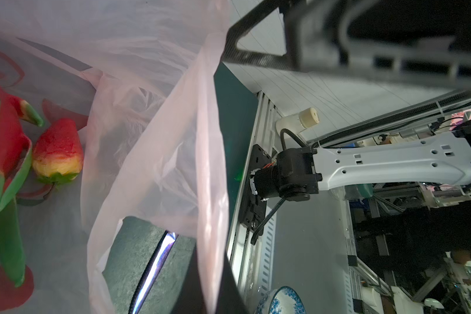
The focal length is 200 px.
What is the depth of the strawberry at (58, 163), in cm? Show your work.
True span ~ 6.0 cm
Endpoints: (48, 128), (64, 183)
Span in pixels = sqrt((64 - 48)**2 + (183 - 128)**2) = 57 px
Distance from the camera = focal length * true span / span in pixels = 200 * 6.0 / 57 = 21.1 cm
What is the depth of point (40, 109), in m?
0.247
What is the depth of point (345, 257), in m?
0.657
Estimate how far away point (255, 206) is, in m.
0.429
